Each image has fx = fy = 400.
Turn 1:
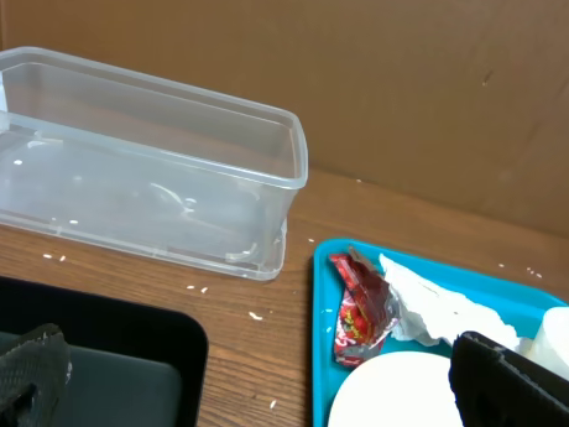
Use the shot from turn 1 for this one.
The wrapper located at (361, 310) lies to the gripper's right.
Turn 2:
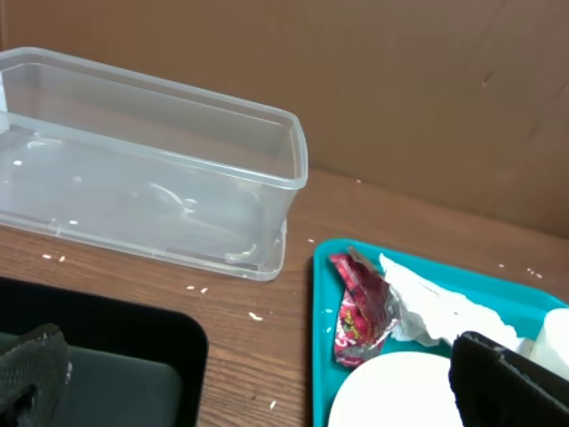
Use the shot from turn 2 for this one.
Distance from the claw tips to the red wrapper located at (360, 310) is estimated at 10.5 inches.
